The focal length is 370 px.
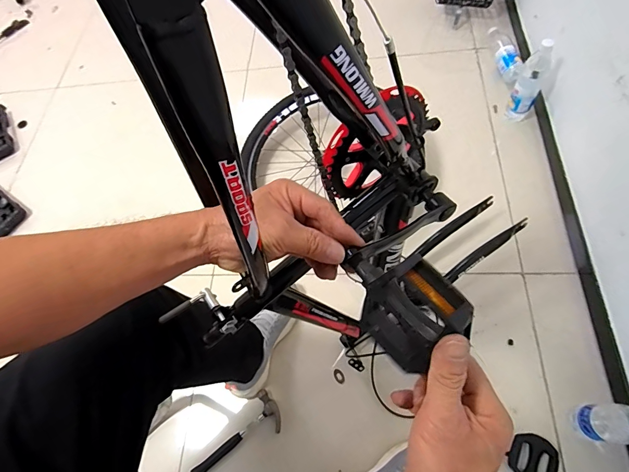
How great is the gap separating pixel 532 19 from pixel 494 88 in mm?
218

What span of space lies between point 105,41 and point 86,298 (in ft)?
5.423

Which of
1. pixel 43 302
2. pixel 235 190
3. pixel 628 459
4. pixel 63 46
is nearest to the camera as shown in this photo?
pixel 235 190

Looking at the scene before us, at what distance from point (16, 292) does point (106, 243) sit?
67 millimetres

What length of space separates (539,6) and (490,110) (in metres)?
0.313

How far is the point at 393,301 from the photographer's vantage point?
12.10 inches

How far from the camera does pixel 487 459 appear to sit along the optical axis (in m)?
0.251

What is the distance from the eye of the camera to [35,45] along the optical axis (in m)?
1.614

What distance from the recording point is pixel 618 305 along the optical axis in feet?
2.343

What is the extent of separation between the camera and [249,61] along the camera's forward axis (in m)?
1.366

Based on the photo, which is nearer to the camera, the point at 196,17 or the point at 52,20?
the point at 196,17

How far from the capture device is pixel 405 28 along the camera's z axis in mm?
1435

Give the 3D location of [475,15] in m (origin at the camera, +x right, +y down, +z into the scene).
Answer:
(0.569, -0.777, 1.306)

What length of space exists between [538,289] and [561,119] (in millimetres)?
465

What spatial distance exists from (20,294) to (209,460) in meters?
0.702

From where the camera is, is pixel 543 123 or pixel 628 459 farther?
pixel 543 123

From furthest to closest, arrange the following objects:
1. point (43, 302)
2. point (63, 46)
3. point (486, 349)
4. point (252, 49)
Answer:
point (63, 46) > point (252, 49) > point (486, 349) > point (43, 302)

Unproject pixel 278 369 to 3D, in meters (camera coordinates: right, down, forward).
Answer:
(-0.088, 0.325, 0.901)

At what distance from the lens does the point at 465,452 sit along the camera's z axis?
250mm

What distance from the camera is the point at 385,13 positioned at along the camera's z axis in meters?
1.453

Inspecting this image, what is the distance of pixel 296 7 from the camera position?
0.516 feet

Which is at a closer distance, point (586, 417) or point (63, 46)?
point (586, 417)

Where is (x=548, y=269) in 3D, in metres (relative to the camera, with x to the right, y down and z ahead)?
(0.566, 0.081, 0.896)
